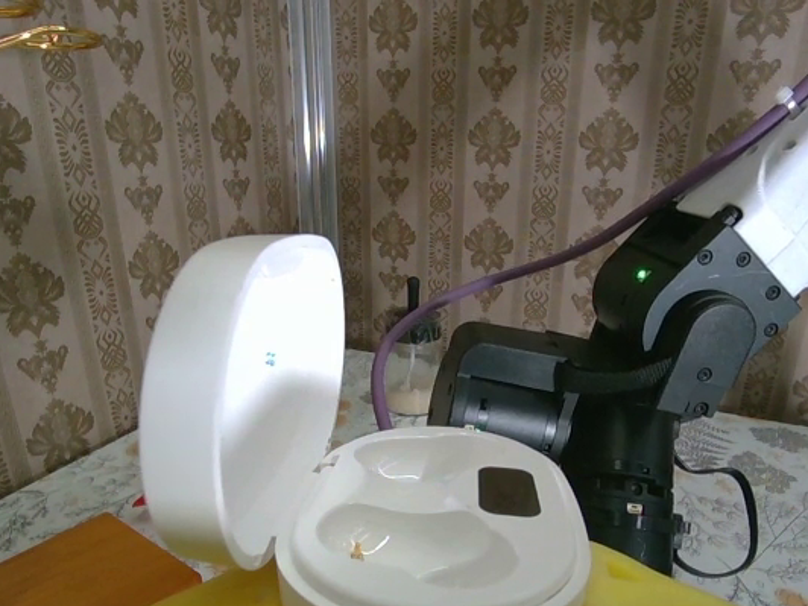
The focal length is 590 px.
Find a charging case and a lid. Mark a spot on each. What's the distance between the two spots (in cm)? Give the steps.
Charging case: pixel (430, 550), depth ~ 7.1 cm
Lid: pixel (242, 383), depth ~ 8.1 cm
Difference in the image plane ~ 3.2 cm
Depth difference = 8.1 - 7.1 = 1.0 cm
Total distance = sqrt(difference in the image plane**2 + depth difference**2) = sqrt(3.2**2 + 1.0**2) = 3.4 cm
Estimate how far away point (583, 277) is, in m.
0.75
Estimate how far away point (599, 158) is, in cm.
70.1
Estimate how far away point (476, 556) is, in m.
0.07
